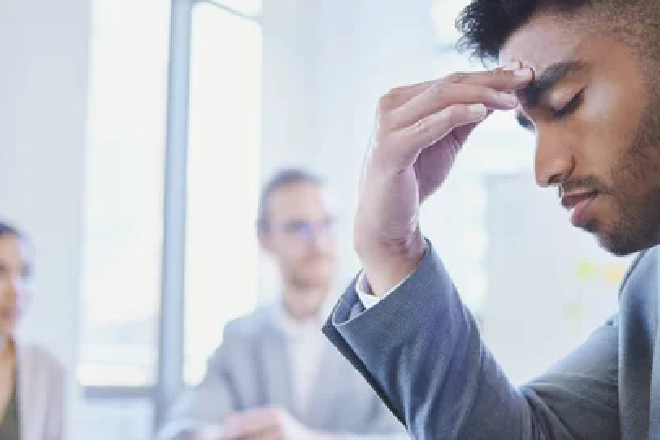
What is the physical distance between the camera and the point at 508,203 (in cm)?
397

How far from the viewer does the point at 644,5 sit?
1.06m

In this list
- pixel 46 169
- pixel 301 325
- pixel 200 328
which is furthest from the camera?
pixel 200 328

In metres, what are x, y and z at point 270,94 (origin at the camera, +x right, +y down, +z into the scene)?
(-0.29, -0.61, 4.67)

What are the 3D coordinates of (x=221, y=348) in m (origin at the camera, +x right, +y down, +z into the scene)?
(-0.31, 0.37, 2.75)

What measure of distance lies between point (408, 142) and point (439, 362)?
0.24 metres

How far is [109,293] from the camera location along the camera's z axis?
3986 millimetres

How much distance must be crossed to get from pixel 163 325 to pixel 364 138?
1.37 metres

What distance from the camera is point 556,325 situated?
380 centimetres

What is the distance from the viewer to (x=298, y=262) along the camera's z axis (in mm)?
2904

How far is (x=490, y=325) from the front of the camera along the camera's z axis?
12.9 ft

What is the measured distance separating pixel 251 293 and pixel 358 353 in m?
3.62

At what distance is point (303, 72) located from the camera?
4853 mm

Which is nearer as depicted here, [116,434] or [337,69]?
[116,434]

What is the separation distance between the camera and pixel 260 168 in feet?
15.1

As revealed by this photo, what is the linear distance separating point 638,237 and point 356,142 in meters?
3.76

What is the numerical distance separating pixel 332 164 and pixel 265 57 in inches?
24.4

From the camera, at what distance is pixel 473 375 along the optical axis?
39.8 inches

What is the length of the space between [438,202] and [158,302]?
138 centimetres

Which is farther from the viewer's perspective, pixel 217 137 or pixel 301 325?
pixel 217 137

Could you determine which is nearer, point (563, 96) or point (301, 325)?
point (563, 96)

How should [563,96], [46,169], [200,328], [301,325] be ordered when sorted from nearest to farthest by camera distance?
[563,96] < [301,325] < [46,169] < [200,328]

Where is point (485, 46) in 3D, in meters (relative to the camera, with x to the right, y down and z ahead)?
(0.19, -0.22, 1.21)
